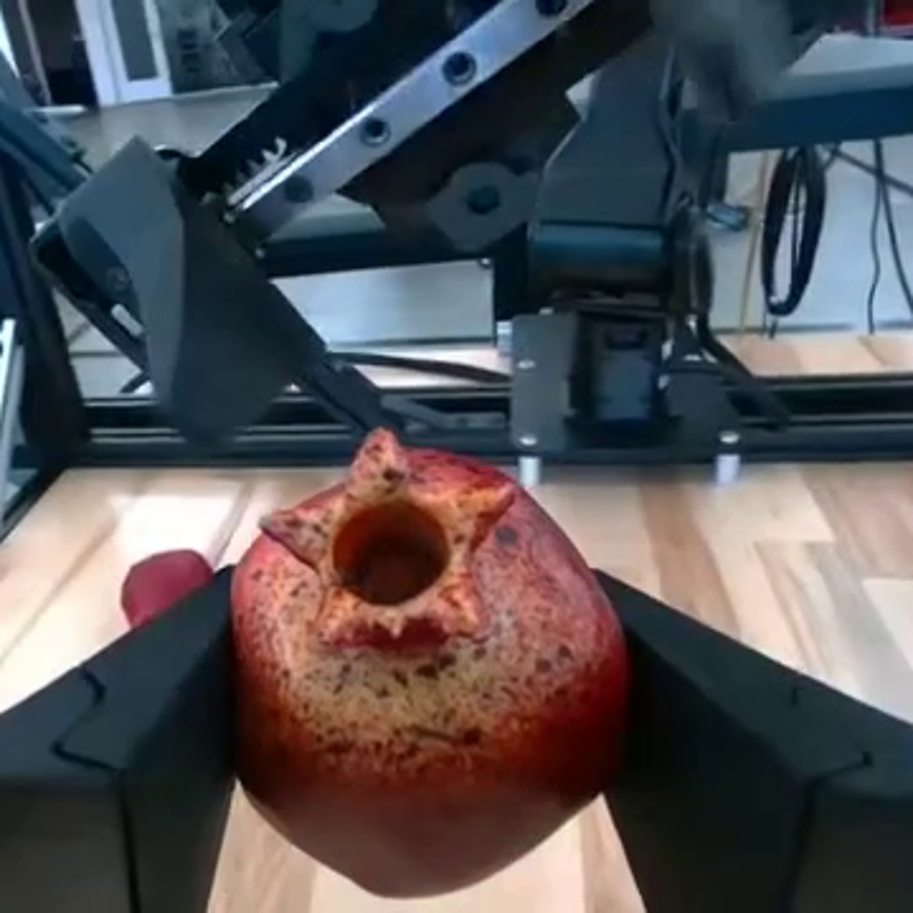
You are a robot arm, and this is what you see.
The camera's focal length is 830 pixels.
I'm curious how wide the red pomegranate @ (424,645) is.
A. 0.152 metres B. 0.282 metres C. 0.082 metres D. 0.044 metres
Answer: D
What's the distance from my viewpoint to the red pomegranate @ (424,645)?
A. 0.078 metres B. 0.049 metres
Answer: A
